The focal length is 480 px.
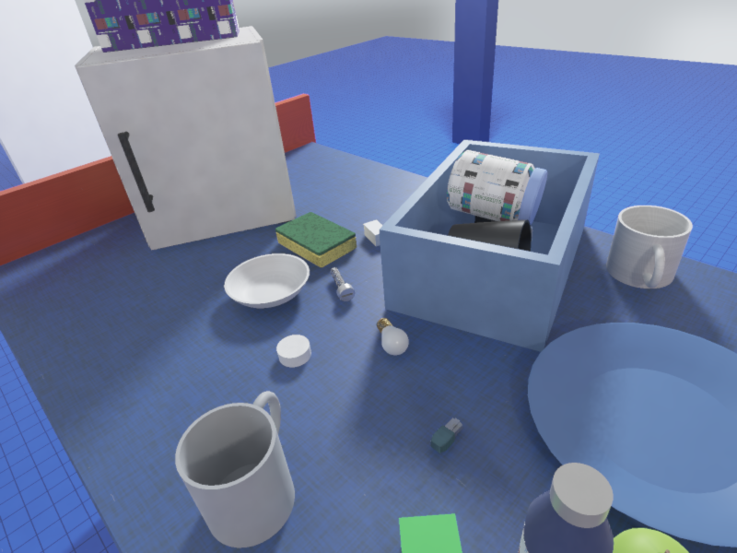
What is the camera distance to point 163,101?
2.216 ft

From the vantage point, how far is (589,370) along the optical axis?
502mm

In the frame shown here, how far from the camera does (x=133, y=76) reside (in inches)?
25.49

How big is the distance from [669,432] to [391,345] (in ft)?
0.911

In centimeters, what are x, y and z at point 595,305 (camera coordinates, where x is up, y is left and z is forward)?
(-3.6, -28.4, 59.4)

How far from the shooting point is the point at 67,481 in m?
1.226

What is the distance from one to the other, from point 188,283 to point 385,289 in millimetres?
308

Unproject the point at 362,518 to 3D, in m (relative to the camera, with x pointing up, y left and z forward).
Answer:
(-0.204, 0.005, 0.401)

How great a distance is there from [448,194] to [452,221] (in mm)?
143

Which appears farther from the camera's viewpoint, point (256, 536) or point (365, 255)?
point (365, 255)

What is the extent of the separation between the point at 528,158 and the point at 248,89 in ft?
1.405

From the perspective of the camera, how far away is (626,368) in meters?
0.504

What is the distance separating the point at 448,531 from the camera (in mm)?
346

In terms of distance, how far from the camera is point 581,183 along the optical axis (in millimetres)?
604

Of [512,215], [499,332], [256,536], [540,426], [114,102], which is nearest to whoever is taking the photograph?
[256,536]

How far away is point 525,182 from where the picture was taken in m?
0.574

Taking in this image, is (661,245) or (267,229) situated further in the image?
(267,229)
